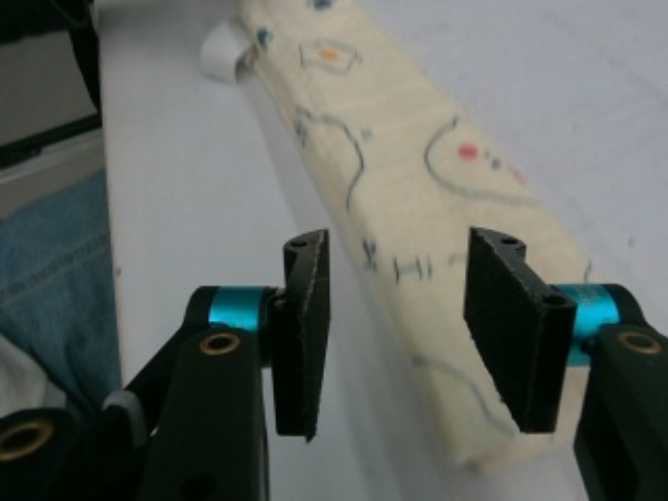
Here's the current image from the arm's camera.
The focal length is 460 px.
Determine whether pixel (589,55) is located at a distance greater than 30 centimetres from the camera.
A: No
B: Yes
A
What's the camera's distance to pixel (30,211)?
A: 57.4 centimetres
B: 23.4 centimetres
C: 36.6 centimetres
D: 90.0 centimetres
C
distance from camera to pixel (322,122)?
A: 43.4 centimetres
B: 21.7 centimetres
B
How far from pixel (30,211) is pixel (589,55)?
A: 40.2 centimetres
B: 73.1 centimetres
A
